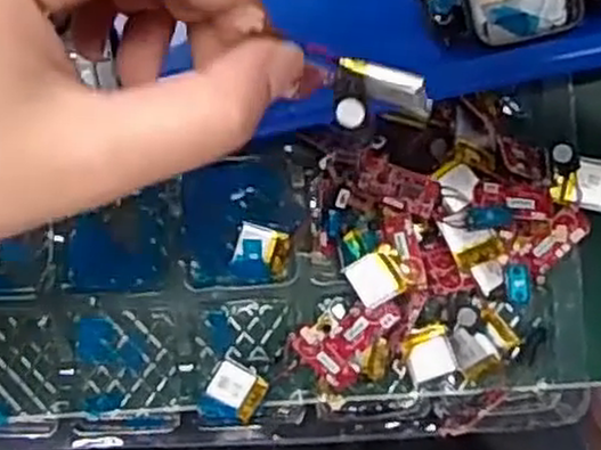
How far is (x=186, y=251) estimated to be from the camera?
339 millimetres

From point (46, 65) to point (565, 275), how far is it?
233 mm

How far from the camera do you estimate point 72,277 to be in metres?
0.343

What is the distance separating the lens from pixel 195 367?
0.340m

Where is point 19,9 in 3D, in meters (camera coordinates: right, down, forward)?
(-0.052, -0.040, 0.156)

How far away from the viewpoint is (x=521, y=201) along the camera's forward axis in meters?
0.322

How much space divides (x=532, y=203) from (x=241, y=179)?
0.111 meters

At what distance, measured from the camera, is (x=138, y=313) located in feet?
1.123

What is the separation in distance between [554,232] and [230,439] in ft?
0.480

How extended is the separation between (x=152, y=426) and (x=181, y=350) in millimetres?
33

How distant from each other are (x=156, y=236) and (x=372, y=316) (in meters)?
0.092

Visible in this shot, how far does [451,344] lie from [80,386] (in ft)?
0.489

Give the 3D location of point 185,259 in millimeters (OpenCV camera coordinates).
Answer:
(-46, 14, 338)

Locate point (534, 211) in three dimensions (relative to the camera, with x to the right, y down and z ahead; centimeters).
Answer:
(8.7, -0.5, 32.3)

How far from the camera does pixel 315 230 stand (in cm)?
34.0

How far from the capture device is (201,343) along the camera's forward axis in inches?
13.38

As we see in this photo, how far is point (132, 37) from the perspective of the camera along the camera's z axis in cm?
20.9

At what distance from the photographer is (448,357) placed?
0.332 metres
